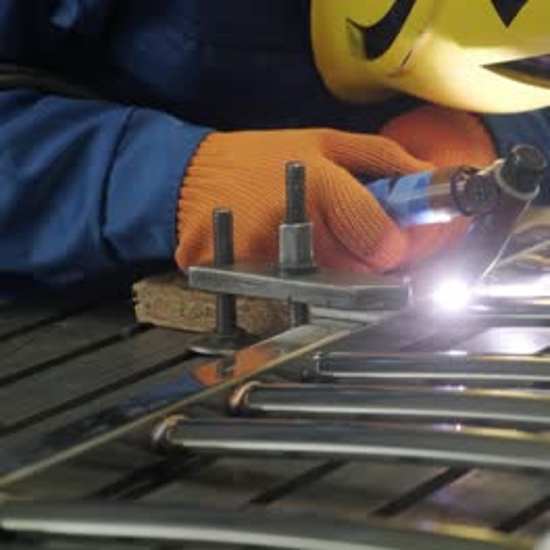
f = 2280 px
How far does the wooden block seen at (271, 315) lie from the point of view of this shot?
Estimated at 162cm.
How far does the camera sit from the welding torch?
I'd estimate 157cm.
Please tell me the depth of the orange work glove seen at (326, 196) as seen from the camera.
Depth: 160cm.
Could you estimate how far the spot at pixel (73, 442) is from the camera?
Maybe 136cm.
I'm wondering how far the orange work glove seen at (326, 196) is from the wooden block seen at (271, 315).
Estimated: 9cm.
How distant is the welding torch seen at (469, 201) from the metal workpiece seen at (448, 448)?
Best guess: 31cm.
